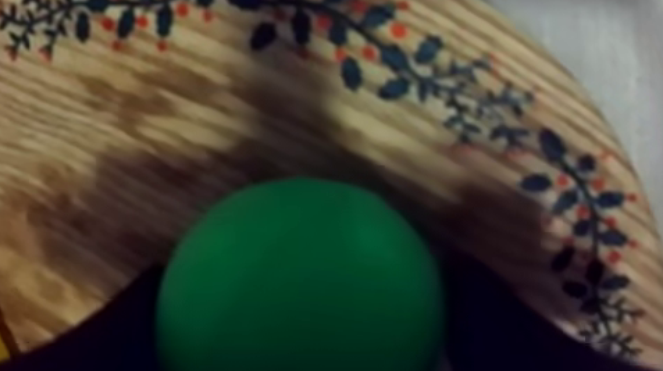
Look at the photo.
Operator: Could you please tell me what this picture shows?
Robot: It shows a smooth, rounded green object in front of a wooden surface with a curved edge, decorated with dark leaves and red berries.
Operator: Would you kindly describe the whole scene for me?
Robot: A smooth, rounded green object sits at the bottom of the view, with dark shapes on either side of it. Behind it is a wooden surface with visible grain and a curved edge, bordered by a painted-looking pattern of dark leafy sprigs and red berries. Shadows fall across the wood, the image is rather blurry, and a pale surface shows in the upper right corner.
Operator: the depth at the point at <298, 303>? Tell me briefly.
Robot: Approximately 9.3 centimetres.
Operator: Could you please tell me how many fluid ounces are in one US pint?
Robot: 16 fluid ounces
